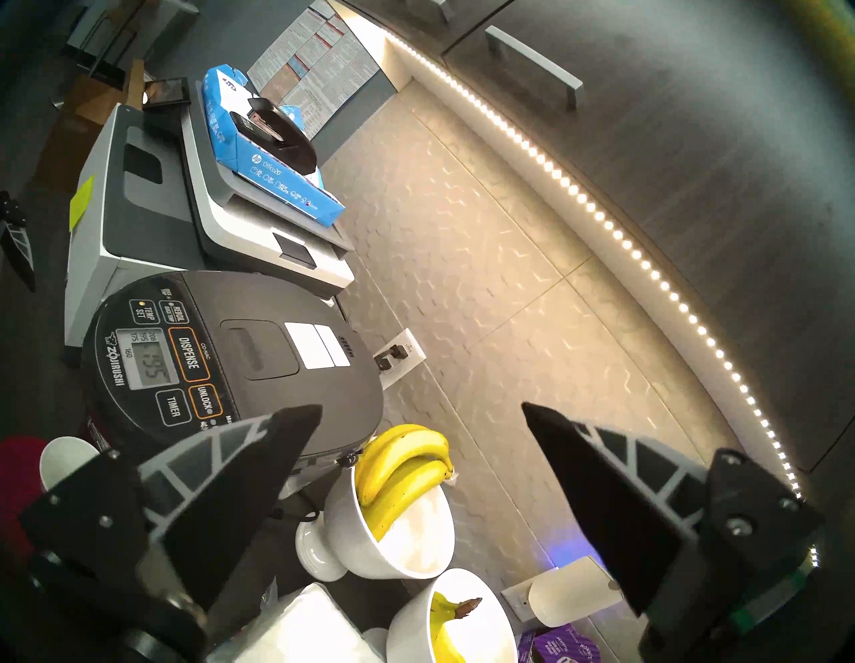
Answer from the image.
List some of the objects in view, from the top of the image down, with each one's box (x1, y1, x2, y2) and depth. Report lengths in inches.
blue paper package: [203, 65, 344, 227], 18.1 in
white printer: [64, 85, 354, 364], 16.1 in
black stapler: [229, 97, 317, 175], 17.6 in
wall power outlet: [374, 328, 426, 390], 25.7 in
yellow banana: [355, 424, 427, 487], 19.2 in
yellow banana: [357, 430, 454, 507], 20.3 in
yellow banana: [362, 457, 447, 541], 18.4 in
white bowl: [295, 468, 455, 581], 19.3 in
white bowl: [386, 568, 517, 663], 17.3 in
yellow banana: [430, 592, 482, 663], 14.6 in

